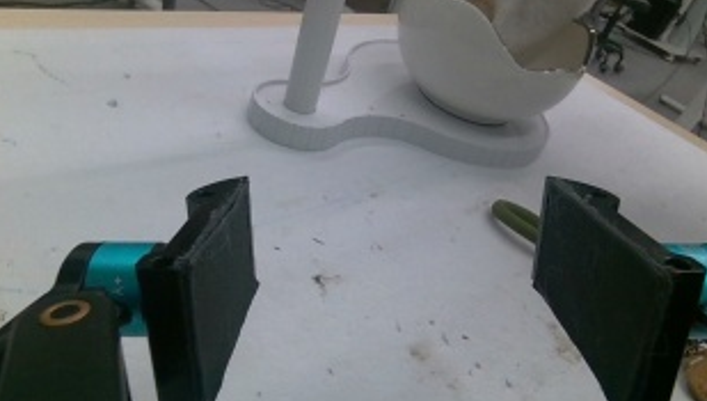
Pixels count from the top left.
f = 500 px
Please tell me the depth of the point at <49, 308> as seen from the camera. (Unit: centimeters) A rough figure will do. Number only.
7
Please tell me the depth of the point at <179, 118> as seen from the camera. (Unit: centimeters) A rough figure will do. Number only.
28
Please tell me the depth of the point at <223, 392> as seen from the camera. (Unit: centimeters) A rough figure will do. Number only.
16
